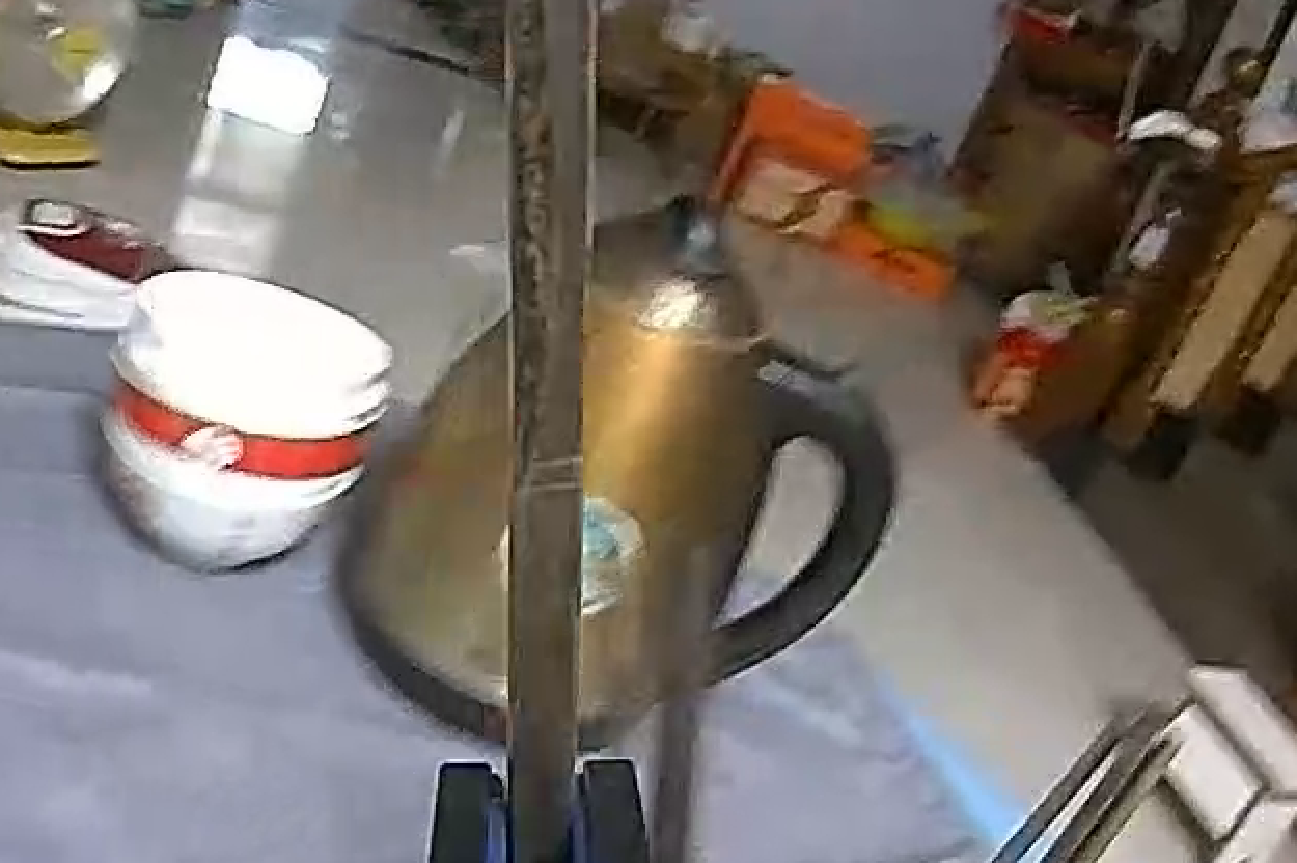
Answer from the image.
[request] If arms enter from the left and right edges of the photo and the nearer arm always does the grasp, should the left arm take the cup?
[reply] yes
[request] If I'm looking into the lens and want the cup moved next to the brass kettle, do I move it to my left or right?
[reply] left
